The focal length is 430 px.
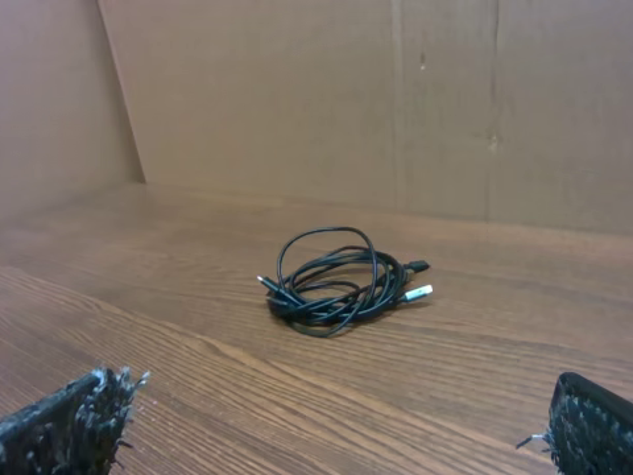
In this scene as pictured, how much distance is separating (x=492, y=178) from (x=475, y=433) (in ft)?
1.301

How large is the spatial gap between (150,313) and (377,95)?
1.441 ft

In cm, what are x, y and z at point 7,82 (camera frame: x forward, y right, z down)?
(87.6, -60.8, -30.6)

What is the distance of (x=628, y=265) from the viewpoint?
0.460 m

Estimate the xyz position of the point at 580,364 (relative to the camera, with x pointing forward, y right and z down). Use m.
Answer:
(0.339, 0.219, 0.106)

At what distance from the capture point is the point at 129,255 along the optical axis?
2.222 ft

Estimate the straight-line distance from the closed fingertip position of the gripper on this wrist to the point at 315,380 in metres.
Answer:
0.291

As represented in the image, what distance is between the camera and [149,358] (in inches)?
17.08

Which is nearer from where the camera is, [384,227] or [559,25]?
[559,25]

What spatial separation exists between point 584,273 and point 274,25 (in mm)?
586

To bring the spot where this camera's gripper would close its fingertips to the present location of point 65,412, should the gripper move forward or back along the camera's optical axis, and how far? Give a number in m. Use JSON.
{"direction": "back", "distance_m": 0.019}

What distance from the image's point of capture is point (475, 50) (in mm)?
542

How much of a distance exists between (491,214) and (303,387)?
401 mm

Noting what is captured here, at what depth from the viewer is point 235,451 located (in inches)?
12.43

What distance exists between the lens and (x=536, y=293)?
1.436ft

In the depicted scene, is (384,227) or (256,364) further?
(384,227)

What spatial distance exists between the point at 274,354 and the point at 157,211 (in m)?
0.552

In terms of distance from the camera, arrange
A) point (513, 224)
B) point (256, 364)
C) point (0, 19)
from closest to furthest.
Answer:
1. point (256, 364)
2. point (513, 224)
3. point (0, 19)

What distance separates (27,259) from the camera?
72.3 centimetres

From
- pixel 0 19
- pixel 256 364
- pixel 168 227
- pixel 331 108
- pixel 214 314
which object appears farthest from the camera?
pixel 0 19

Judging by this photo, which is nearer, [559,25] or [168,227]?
[559,25]

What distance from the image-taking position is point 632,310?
1.283ft

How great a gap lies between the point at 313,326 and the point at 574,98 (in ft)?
1.365

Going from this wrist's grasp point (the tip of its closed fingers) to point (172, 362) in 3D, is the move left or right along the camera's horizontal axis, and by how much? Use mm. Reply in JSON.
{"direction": "left", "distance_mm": 145}

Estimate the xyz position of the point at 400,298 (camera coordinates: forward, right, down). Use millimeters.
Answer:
(449, 89, 65)

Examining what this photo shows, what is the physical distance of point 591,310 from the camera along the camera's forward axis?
1.312 ft

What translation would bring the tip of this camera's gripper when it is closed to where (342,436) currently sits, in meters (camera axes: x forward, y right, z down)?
(0.219, 0.013, 0.112)
